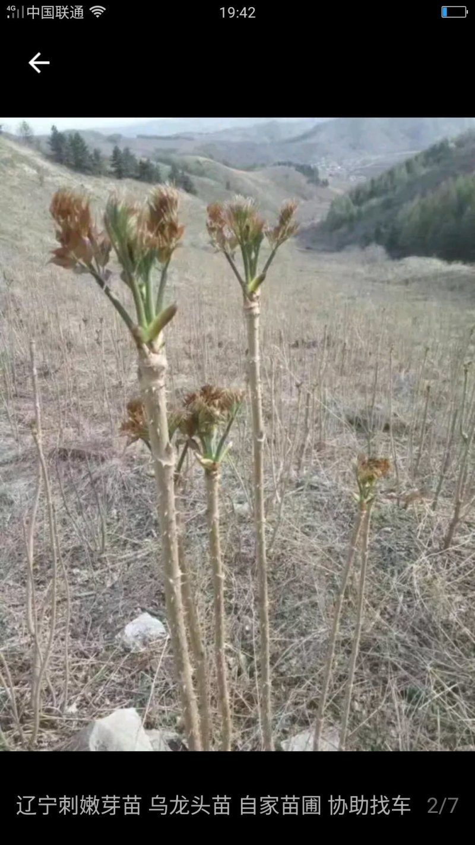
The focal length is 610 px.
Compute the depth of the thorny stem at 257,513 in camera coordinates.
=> ~84.9 centimetres
